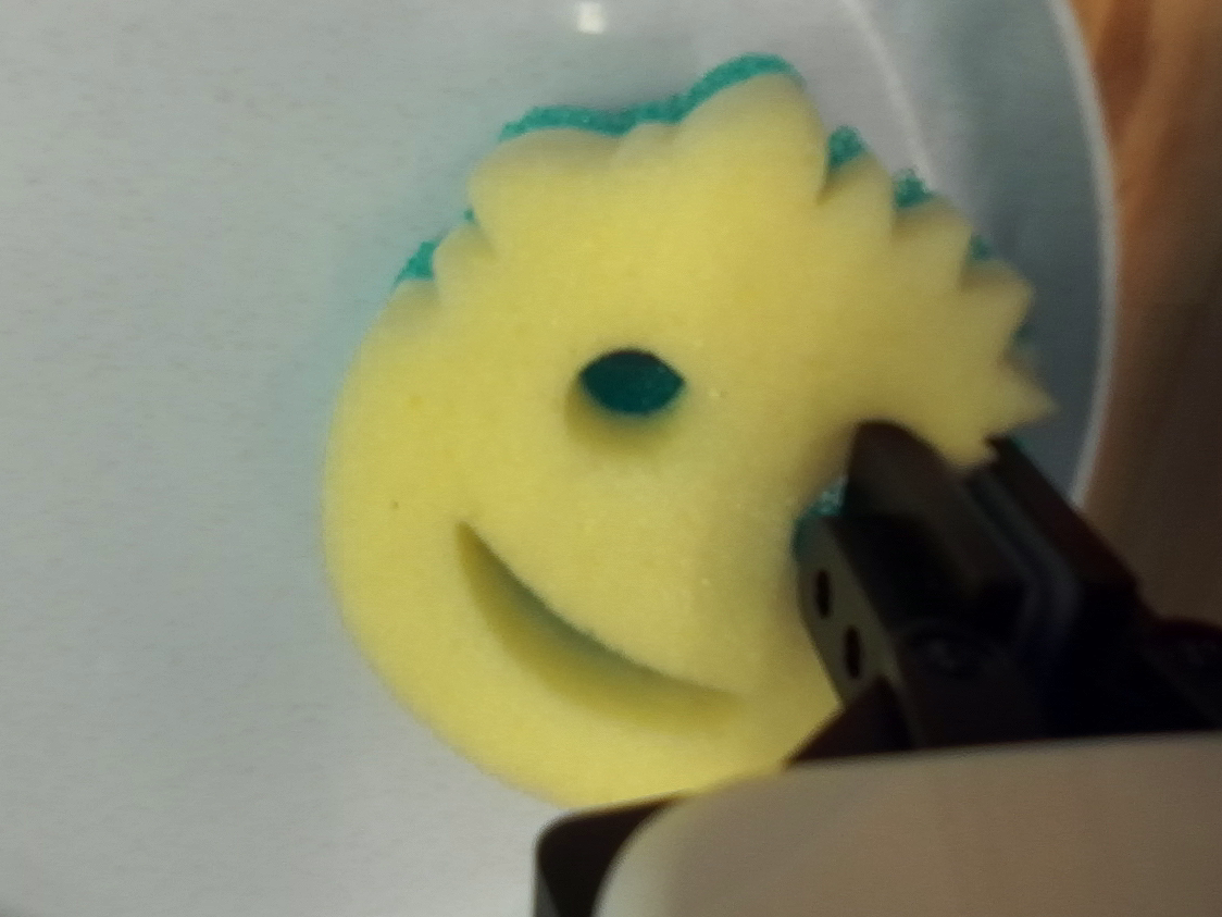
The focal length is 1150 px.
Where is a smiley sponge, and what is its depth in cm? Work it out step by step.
Location: (698, 296)
Edge pixels: (442, 736), (860, 149)
Span in the image = √((860 − 442)² + (736 − 149)²) = 721 px
Physical span ≈ 9.4 cm
Depth = focal length × physical span ÷ span in the image = 1150 × 9.4 ÷ 721 = 15.0 cm
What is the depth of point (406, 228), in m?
0.18
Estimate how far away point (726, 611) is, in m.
0.16
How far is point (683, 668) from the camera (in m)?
0.16
